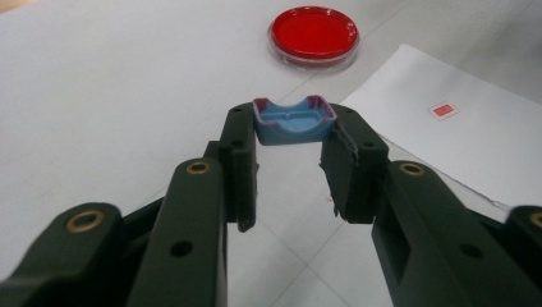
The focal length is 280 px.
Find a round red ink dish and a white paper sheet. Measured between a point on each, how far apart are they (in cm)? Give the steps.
Round red ink dish: pixel (313, 32), depth: about 24.3 cm
White paper sheet: pixel (478, 143), depth: about 18.9 cm
Offset in the image plane: about 14.5 cm
Depth offset = 24.3 - 18.9 = 5.4 cm
Distance = sqrt(offset in the image plane^2 + depth offset^2) = sqrt(14.5^2 + 5.4^2) = 15.5 cm
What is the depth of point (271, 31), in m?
0.24
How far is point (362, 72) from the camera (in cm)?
23.1
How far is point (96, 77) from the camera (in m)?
0.23
